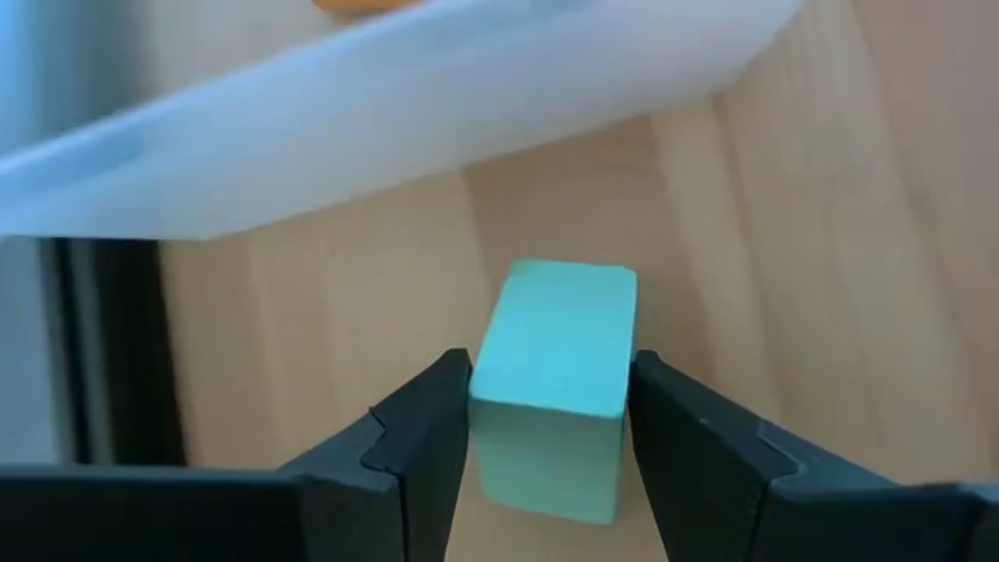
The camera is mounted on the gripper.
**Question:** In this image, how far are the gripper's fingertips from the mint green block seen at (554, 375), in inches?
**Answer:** 0.6

